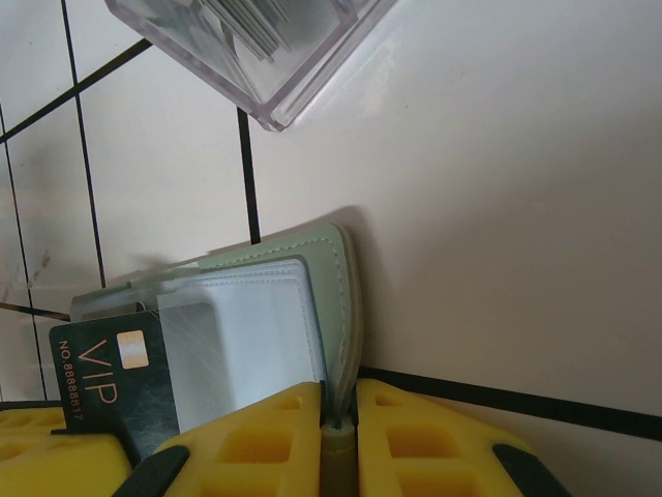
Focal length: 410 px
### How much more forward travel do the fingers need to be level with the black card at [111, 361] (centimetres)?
2.9

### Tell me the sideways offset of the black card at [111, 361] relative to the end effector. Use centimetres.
7.0 left

